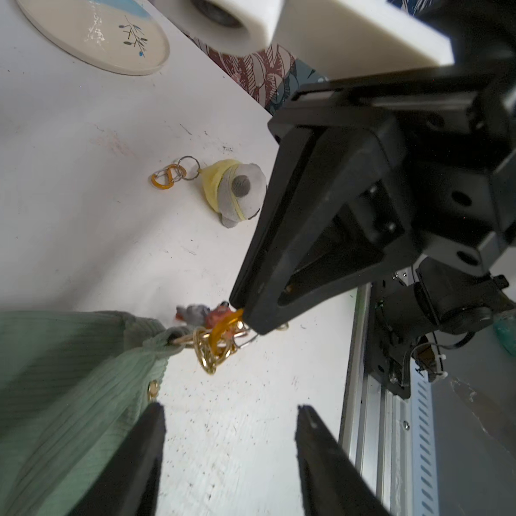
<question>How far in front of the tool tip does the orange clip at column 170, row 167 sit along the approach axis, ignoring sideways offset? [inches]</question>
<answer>12 in</answer>
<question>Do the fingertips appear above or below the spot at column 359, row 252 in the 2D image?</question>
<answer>below</answer>
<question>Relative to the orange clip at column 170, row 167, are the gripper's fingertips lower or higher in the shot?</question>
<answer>lower</answer>
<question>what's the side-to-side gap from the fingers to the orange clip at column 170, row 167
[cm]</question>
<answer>8 cm to the left</answer>
